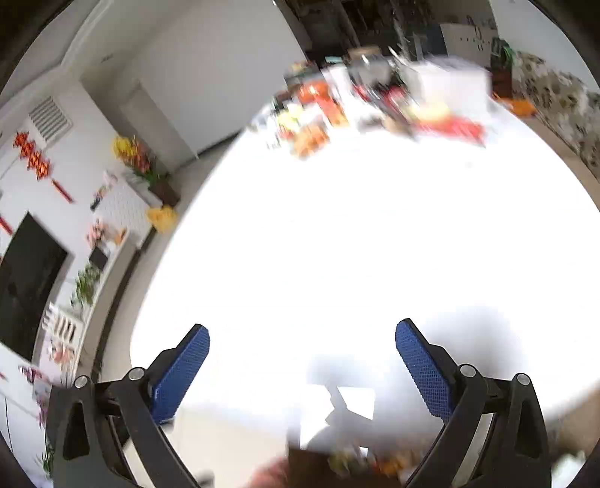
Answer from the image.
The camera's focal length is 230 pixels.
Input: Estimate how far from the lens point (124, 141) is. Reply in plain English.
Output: The range from the camera to point (124, 141) is 1.858 meters.
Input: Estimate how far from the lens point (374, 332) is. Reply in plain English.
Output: The range from the camera to point (374, 332) is 0.186 meters.
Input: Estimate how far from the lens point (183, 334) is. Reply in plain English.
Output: The range from the camera to point (183, 334) is 0.275 meters.
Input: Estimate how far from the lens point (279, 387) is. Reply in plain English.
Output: The range from the camera to point (279, 387) is 0.188 meters.
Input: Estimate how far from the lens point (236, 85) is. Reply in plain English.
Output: The range from the camera to point (236, 85) is 2.465 meters.
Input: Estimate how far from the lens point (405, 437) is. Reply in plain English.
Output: The range from the camera to point (405, 437) is 0.123 meters.
